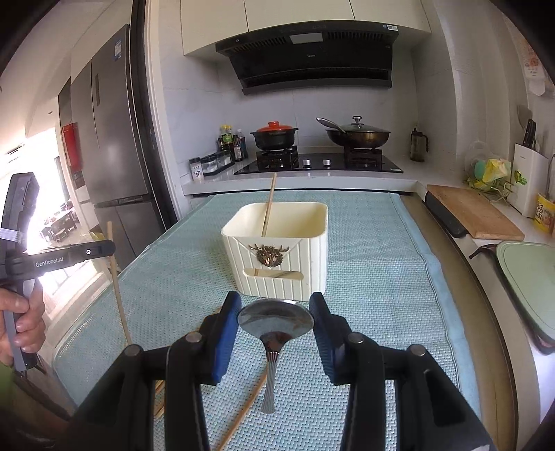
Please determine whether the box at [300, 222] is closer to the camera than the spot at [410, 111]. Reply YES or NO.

YES

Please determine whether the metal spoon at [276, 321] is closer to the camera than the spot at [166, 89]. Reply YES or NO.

YES

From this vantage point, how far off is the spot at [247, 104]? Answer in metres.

approx. 1.182 m

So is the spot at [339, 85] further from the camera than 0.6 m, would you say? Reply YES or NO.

YES

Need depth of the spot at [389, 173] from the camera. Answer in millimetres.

approx. 743 mm

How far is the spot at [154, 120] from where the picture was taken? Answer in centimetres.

approx. 72.1 cm

